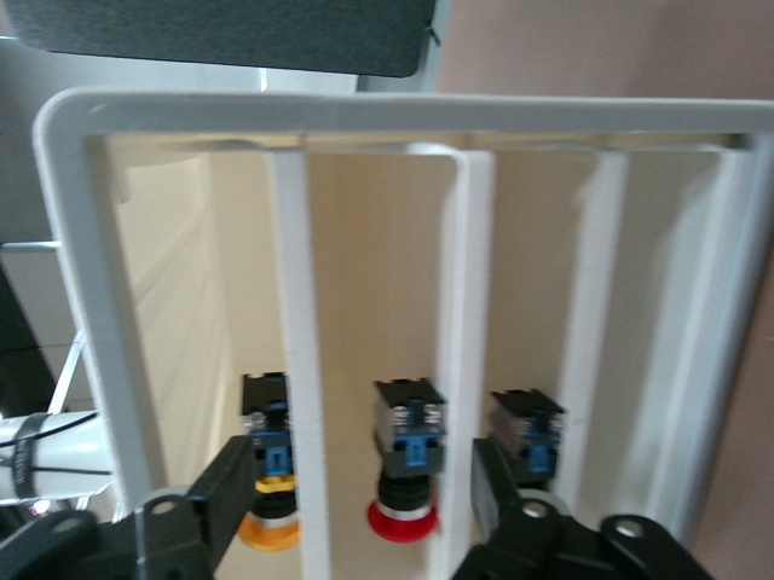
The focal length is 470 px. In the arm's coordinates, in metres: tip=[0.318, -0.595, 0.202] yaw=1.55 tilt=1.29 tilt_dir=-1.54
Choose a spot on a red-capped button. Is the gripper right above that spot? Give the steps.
Red-capped button: pixel (406, 477)
Going straight down, the gripper lands at: (767, 404)
Offset right in the picture ≈ -0.062 m
Offset up in the picture ≈ -0.041 m
Picture right, in the arm's axes = (cos(yaw), sin(yaw)) = (cos(1.55), sin(1.55)) = (0.021, 1.000)
Picture up, in the arm's axes = (-sin(yaw), cos(yaw)) = (-1.000, 0.021)
Move = offset right × picture right + offset up × picture up = -0.062 × (0.021, 1.000) + (-0.041) × (-1.000, 0.021) = (0.040, -0.063) m
Goal = tip + move = (0.318, -0.595) + (0.040, -0.063) = (0.358, -0.658) m
Length of the move = √(0.040² + (-0.063)²) = 0.075 m
Lined up (within 0.02 m)? 0.075 ≥ 0.02, so no
